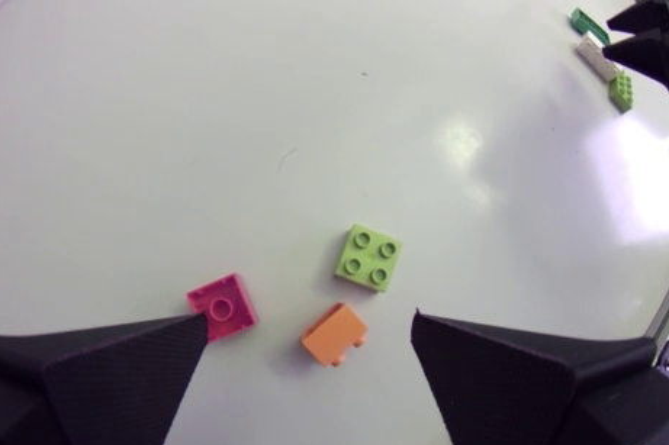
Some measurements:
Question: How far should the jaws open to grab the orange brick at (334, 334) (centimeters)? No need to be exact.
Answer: I'd say 2 cm.

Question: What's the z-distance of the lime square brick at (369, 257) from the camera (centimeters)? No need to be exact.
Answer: It's 19 cm away.

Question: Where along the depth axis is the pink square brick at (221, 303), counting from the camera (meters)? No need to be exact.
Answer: I'd say 0.18 m.

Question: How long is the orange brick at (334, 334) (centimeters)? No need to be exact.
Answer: Maybe 3 cm.

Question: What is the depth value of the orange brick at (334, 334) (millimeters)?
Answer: Looks like 167 mm.

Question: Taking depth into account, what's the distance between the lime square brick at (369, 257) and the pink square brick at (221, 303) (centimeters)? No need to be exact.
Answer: Straight line: 9 cm.

